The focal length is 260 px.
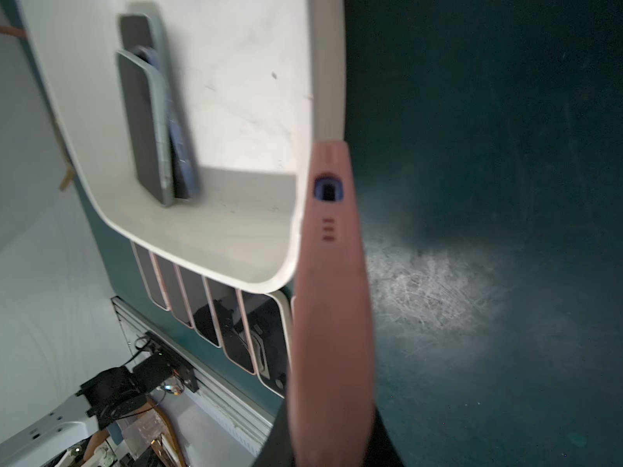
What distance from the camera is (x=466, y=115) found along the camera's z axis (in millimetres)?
149

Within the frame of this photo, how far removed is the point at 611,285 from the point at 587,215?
0.04 meters

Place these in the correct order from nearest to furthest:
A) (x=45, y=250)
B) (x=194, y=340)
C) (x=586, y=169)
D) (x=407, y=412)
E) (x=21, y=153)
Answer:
(x=407, y=412) < (x=586, y=169) < (x=194, y=340) < (x=21, y=153) < (x=45, y=250)

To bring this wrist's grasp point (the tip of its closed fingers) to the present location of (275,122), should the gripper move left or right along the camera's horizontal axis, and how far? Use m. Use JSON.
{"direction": "left", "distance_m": 0.036}

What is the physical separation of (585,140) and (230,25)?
0.879ft

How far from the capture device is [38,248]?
649 mm

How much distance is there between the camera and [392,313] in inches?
8.85

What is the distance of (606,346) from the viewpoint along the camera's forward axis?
0.14 meters

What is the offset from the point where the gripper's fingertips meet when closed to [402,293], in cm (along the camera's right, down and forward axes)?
(7.1, -0.3, 11.7)

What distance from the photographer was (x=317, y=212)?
82 millimetres

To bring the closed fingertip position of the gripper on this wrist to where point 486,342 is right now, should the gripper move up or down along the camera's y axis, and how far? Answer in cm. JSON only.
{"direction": "down", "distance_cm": 2.4}

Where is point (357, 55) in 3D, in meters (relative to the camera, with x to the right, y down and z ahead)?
(0.031, -0.113, 0.174)

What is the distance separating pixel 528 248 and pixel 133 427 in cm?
106.1

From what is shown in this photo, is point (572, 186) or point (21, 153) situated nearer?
point (572, 186)

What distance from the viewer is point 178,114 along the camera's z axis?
31.2cm

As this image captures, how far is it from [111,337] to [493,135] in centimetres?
100.3

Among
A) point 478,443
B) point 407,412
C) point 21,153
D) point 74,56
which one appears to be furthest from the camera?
point 21,153

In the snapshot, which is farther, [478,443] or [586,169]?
[478,443]

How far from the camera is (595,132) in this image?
0.398 feet

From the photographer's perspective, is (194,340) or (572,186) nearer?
(572,186)

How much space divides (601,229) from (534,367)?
95 millimetres

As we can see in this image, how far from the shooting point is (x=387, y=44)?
162mm

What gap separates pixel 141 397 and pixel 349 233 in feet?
2.18

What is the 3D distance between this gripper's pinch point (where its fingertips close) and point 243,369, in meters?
0.36

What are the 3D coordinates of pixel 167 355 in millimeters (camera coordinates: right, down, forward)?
(-316, 251, 596)

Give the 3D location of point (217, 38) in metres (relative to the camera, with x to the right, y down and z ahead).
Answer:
(-0.088, -0.171, 0.246)

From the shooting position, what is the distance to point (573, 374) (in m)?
0.16
